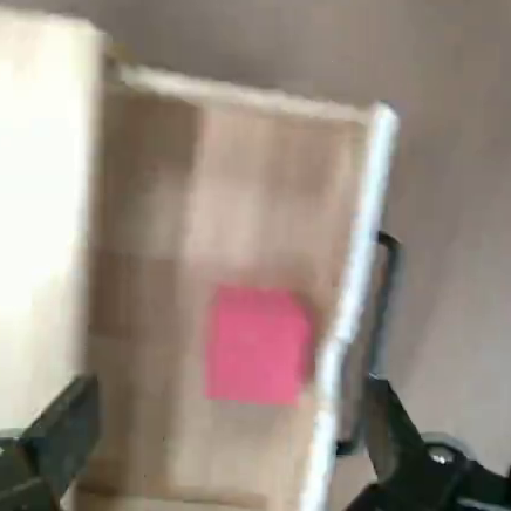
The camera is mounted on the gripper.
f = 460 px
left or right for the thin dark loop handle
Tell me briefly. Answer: Relative to the gripper, the thin dark loop handle is on the right.
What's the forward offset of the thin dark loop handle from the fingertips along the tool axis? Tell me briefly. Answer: The approach-axis offset between the TCP and the thin dark loop handle is 11.3 inches.
